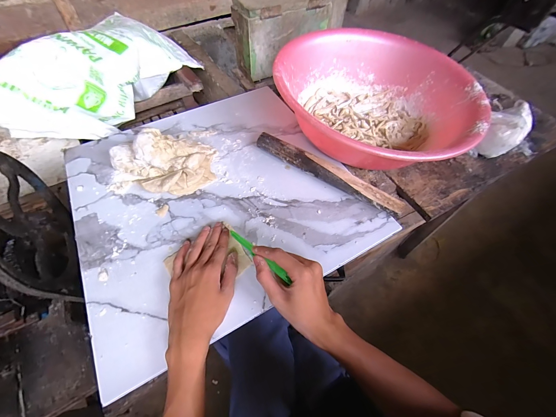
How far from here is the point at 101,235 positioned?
42.0 cm

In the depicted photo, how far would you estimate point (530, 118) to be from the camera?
1.640 feet

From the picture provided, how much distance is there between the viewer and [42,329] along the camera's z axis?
534 millimetres

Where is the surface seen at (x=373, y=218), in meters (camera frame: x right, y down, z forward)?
(0.171, 0.018, 0.447)

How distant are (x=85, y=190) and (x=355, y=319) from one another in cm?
116.0

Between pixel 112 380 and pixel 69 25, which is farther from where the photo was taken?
pixel 69 25

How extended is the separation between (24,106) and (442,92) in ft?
3.87

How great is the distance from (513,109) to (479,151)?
0.12 meters

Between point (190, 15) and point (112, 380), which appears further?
point (190, 15)

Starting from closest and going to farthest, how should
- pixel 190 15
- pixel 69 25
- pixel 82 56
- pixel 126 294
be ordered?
1. pixel 126 294
2. pixel 82 56
3. pixel 69 25
4. pixel 190 15

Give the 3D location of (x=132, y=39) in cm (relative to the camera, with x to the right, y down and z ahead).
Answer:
(-49.8, -58.0, 85.3)

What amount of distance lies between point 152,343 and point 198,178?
27.5 centimetres

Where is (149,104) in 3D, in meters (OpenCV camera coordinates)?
(-0.535, -0.433, 1.037)

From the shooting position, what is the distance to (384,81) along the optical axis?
2.121 ft

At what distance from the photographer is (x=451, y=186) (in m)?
0.51

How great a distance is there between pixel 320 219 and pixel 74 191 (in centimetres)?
46.5

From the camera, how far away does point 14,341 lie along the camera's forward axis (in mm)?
520

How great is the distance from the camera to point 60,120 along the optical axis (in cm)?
77.1

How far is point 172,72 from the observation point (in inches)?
38.31

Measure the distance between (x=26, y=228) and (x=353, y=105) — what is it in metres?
0.70

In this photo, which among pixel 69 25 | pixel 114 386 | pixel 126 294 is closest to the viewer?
pixel 114 386

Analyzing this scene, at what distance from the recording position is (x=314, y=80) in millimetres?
621

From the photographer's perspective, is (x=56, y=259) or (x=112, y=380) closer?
(x=112, y=380)
